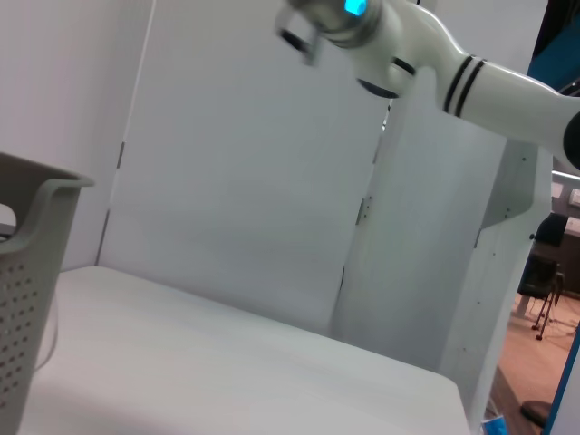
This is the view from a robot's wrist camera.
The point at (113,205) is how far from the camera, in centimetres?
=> 91.5 cm
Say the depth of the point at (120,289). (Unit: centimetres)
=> 81.5 cm
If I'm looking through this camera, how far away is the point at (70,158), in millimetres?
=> 777 mm
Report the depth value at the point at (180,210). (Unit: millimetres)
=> 902 mm
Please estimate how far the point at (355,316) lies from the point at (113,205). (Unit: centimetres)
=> 43.7 cm
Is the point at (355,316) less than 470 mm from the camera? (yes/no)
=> no
